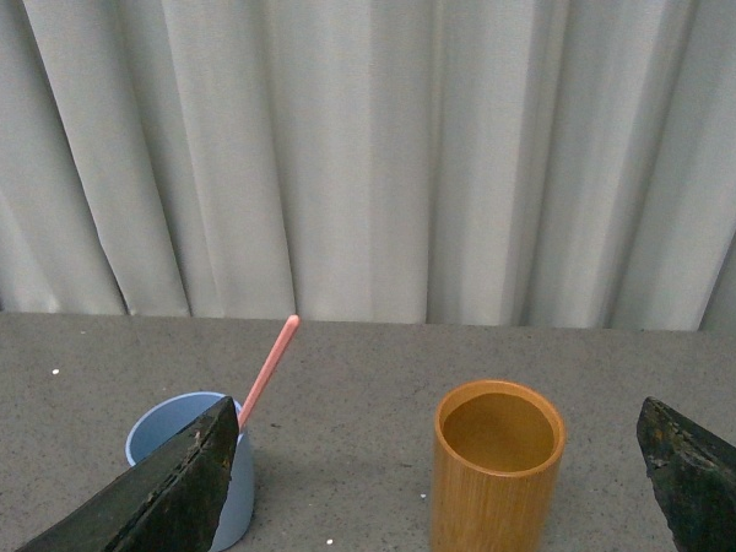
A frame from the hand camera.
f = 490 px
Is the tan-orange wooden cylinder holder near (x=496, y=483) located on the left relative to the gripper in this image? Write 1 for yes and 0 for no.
0
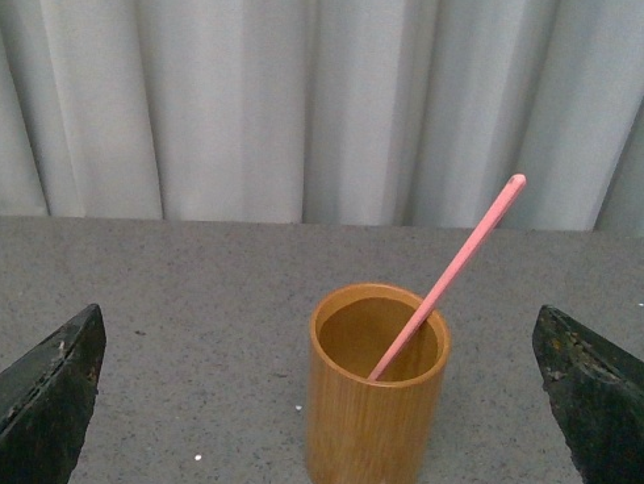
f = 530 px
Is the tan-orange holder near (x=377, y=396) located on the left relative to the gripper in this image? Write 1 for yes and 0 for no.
0
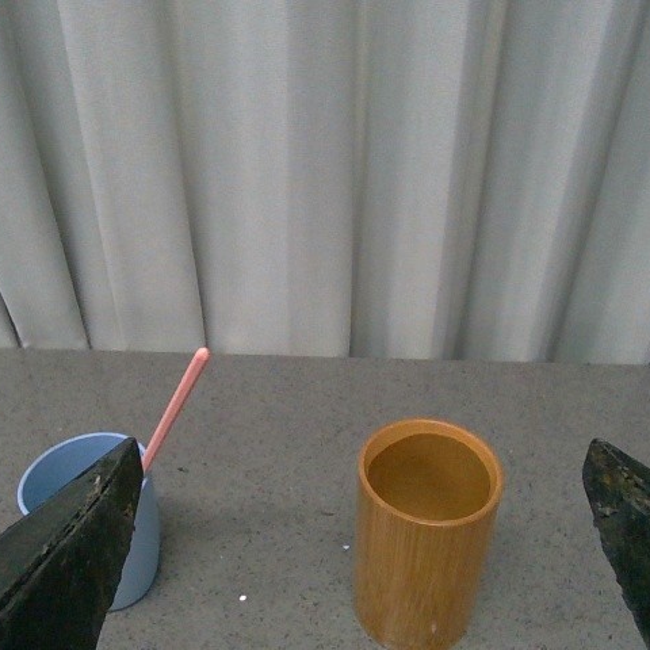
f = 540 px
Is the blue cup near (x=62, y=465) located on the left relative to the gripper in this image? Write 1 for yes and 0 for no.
1
